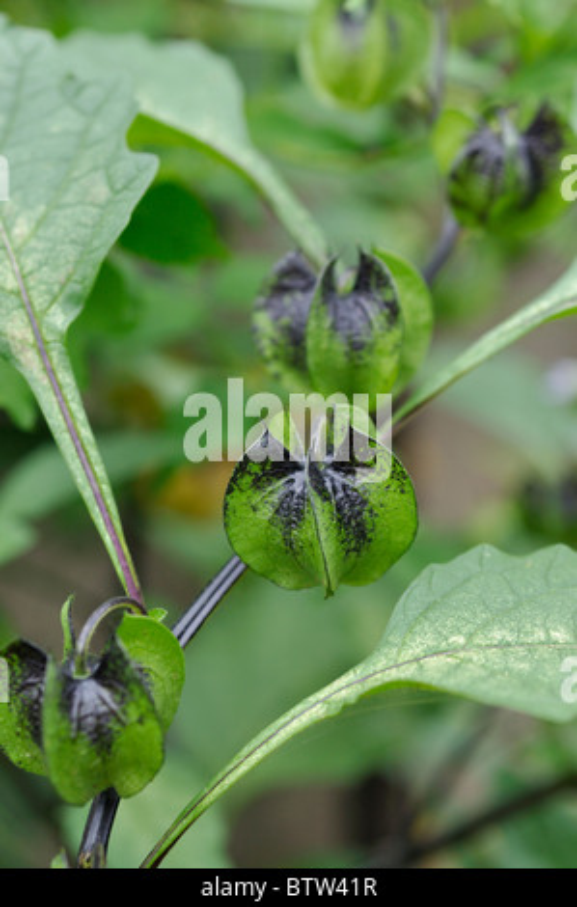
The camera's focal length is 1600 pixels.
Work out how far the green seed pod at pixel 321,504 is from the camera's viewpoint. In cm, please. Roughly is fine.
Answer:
24cm
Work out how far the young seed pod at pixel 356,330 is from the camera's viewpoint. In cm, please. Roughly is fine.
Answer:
26cm
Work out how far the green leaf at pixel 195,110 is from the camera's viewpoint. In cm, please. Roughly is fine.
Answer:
32cm
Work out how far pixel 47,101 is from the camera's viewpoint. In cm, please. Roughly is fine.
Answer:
28cm
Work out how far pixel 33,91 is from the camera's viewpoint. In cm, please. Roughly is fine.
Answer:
28cm
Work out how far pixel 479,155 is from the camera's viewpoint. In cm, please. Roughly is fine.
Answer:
31cm
